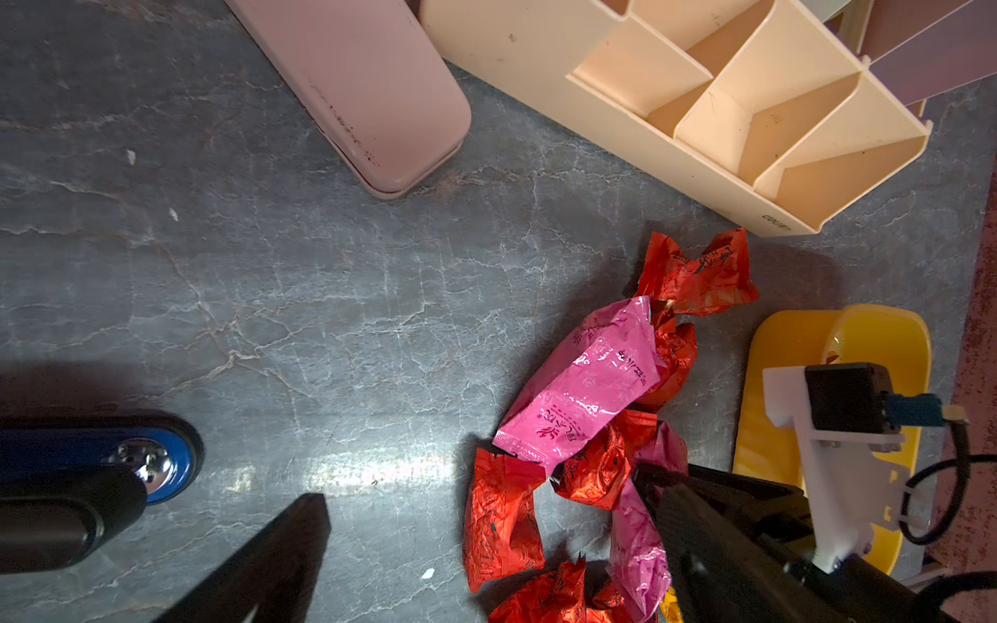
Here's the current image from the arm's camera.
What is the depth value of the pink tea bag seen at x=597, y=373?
The pink tea bag seen at x=597, y=373 sits about 22 centimeters away.
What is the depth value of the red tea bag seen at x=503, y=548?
The red tea bag seen at x=503, y=548 sits about 22 centimeters away.
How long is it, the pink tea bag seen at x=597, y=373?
12 centimeters end to end.
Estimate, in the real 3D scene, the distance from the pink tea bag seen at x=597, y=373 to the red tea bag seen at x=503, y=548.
About 12 centimeters, straight-line.
